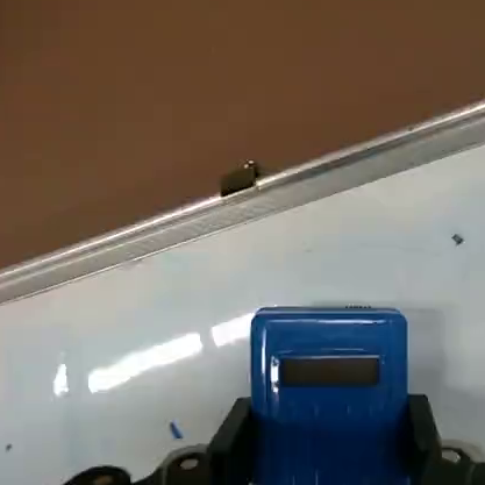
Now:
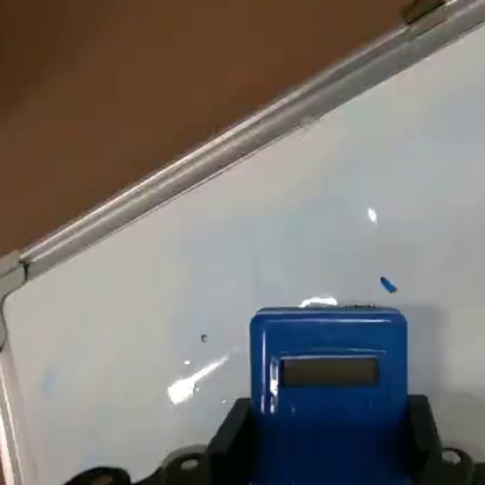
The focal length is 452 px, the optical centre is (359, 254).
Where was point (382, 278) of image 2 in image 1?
[173, 422]
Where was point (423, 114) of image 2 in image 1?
[229, 278]
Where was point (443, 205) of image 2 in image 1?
[232, 367]
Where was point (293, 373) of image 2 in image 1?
moved
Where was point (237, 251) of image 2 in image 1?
[53, 369]
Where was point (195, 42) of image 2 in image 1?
[51, 144]
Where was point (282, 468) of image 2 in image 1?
moved
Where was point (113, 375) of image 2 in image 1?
out of view
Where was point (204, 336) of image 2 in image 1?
[10, 445]
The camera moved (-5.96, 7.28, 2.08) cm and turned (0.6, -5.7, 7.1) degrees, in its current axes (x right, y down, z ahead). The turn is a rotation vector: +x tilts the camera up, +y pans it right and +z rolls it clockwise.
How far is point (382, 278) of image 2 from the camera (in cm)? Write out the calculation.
Match in image 1: (173, 422)
Lens distortion: small
With the camera's turn undone = (173, 422) rotated by (-0.6, 5.7, -7.1) degrees = (244, 440)
Parallax in y = 440 - 278 = 162 px
Pixels from centre = 440 - 254 = 186 px
Depth = (focal length * move down - pixels from centre * move ahead) / parallax = (452 * 7.28 - 186 * 2.08) / 162 = (3290.56 - 386.88) / 162 = 2903.68 / 162 = 17.9 cm
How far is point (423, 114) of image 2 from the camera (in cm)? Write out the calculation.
Match in image 1: (229, 278)
Lens distortion: small
With the camera's turn undone = (229, 278) rotated by (-0.6, 5.7, -7.1) degrees = (280, 295)
Parallax in y = 295 - 114 = 181 px
Pixels from centre = 295 - 254 = 41 px
Depth = (focal length * move down - pixels from centre * move ahead) / parallax = (452 * 7.28 - 41 * 2.08) / 181 = (3290.56 - 85.28) / 181 = 3205.28 / 181 = 17.7 cm
